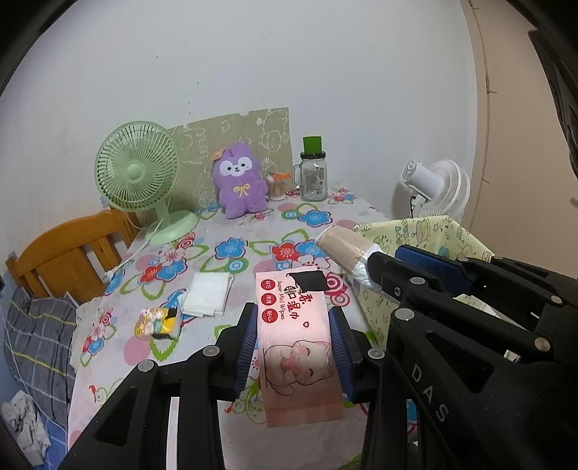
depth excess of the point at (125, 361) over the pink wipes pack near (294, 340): 5in
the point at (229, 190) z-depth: 22in
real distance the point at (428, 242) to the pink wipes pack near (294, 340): 13in
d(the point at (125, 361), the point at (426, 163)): 48in
